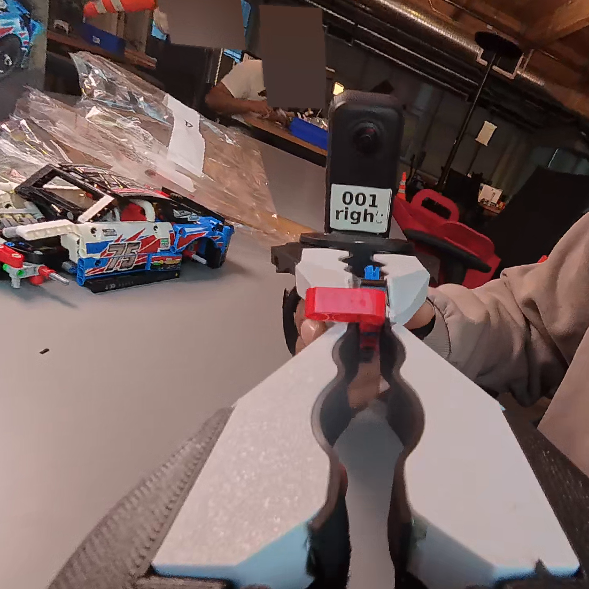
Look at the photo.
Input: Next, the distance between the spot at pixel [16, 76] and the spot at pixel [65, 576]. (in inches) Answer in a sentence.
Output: The vector from the spot at pixel [16, 76] to the spot at pixel [65, 576] has a length of 27.6 in.
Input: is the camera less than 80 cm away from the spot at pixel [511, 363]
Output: yes
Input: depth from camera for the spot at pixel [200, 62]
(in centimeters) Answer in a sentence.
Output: From where the picture was taken, the spot at pixel [200, 62] is about 279.1 cm away.
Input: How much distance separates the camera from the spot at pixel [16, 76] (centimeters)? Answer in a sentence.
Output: The estimated depth of the spot at pixel [16, 76] from the camera is 63.6 cm.
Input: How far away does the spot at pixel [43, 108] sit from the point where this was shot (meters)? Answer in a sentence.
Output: The spot at pixel [43, 108] is at a depth of 0.537 m.
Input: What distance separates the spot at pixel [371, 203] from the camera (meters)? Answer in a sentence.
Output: From the viewpoint of this photo, the spot at pixel [371, 203] is 0.293 m away.
